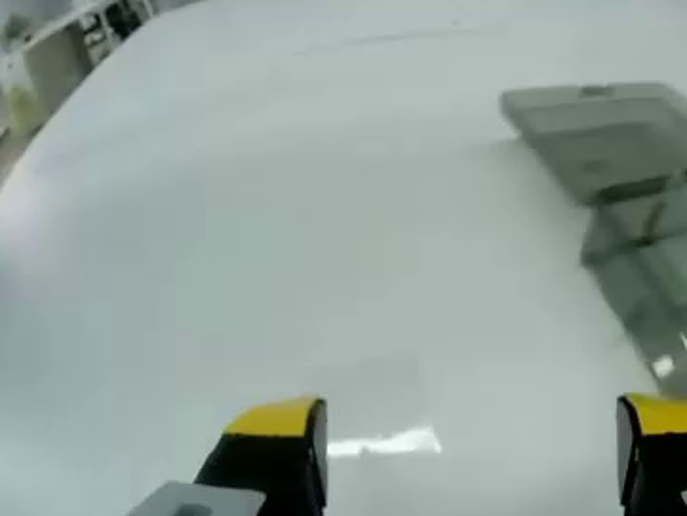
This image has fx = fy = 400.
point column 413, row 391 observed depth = 6.9in
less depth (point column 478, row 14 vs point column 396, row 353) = point column 396, row 353
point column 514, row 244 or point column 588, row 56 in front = point column 514, row 244
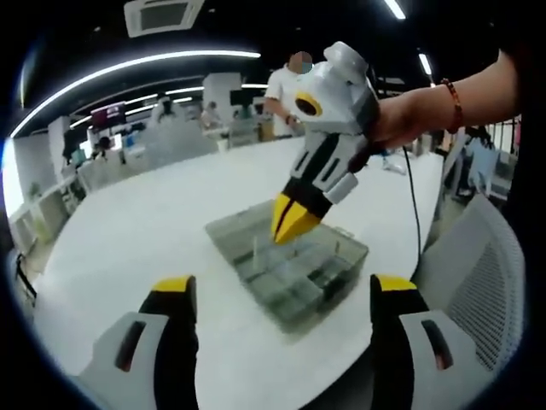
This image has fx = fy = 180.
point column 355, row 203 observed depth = 17.8in
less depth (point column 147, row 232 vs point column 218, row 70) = point column 147, row 232
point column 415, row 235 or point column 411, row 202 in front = point column 415, row 235
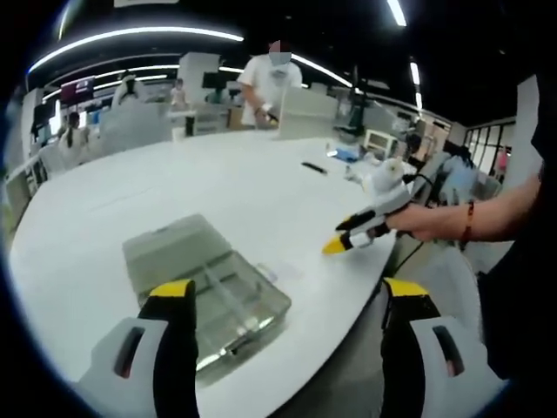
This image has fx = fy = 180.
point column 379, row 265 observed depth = 12.7in
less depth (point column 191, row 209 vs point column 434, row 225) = point column 434, row 225
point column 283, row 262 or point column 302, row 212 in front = point column 283, row 262
